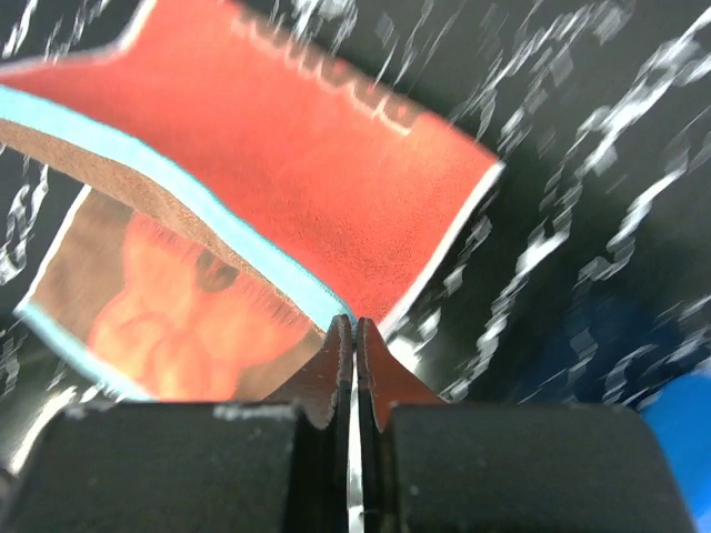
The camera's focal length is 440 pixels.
Compute the depth of the spot at pixel column 112, row 374 in camera coordinates. Answer in a sentence.
=> It's 32.6 cm away.
i need the depth for the spot at pixel column 499, row 301
Tell me briefly.
=> 27.4 cm, roughly.
How far into the scene is the spot at pixel column 610, row 363, counting from the camera? Tell me briefly.
=> Around 26.2 cm.
Tell me the distance between the camera and the spot at pixel column 47, row 279. Tell me briefly.
=> Close to 33.8 cm.
Is the separation between the spot at pixel column 361, row 193 and the camera under 20 cm?
=> nope
